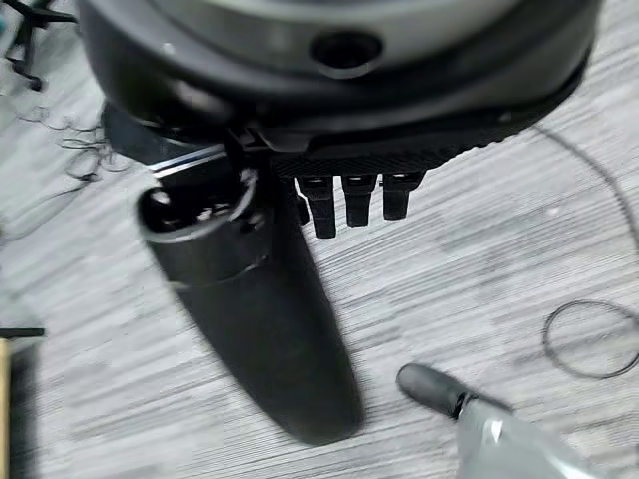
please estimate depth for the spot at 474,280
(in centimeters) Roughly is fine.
I'd estimate 60cm.
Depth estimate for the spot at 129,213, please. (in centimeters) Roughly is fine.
It's roughly 103cm from the lens.
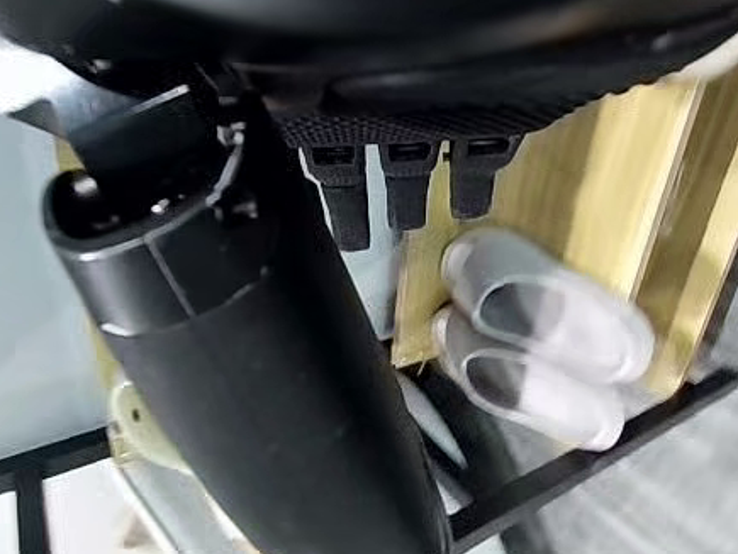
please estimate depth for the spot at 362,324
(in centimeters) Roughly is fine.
I'd estimate 8cm.
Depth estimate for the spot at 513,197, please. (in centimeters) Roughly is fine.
It's roughly 57cm from the lens.
